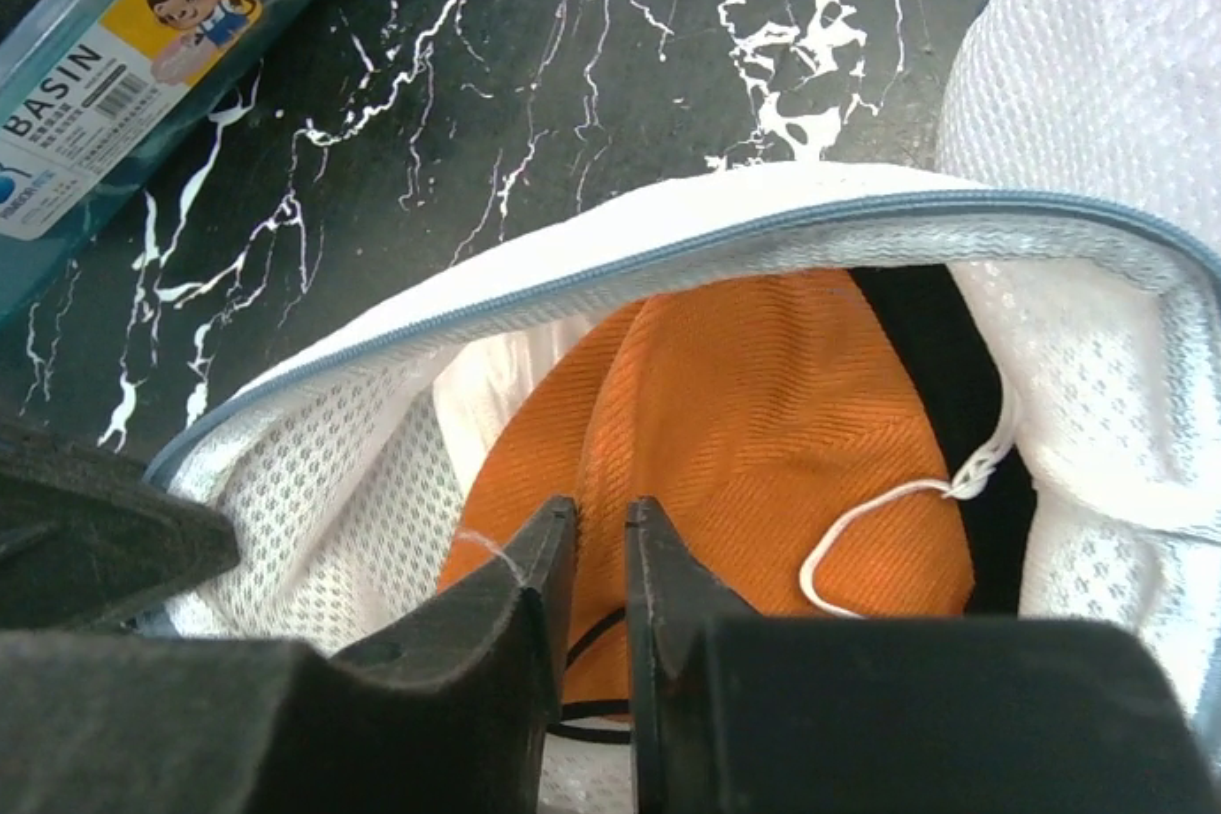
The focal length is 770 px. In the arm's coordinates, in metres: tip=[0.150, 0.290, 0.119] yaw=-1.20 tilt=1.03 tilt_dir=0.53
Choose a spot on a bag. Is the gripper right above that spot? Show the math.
Bag: at (1144, 349)
Where the gripper would land: (603, 514)
Gap right in the picture ≈ 0.099 m
Gap up in the picture ≈ 0.027 m
Picture right, in the arm's axes = (cos(yaw), sin(yaw)) = (cos(-1.20), sin(-1.20)) = (0.362, -0.932)
Picture up, in the arm's axes = (-sin(yaw), cos(yaw)) = (0.932, 0.362)
Move = gap right × picture right + gap up × picture up = 0.099 × (0.362, -0.932) + 0.027 × (0.932, 0.362) = (0.061, -0.082) m
Goal = tip + move = (0.150, 0.290) + (0.061, -0.082) = (0.211, 0.208) m
Distance to move = √(0.061² + (-0.082)²) = 0.102 m
Lined up (within 0.02 m)? 0.102 ≥ 0.02, so no
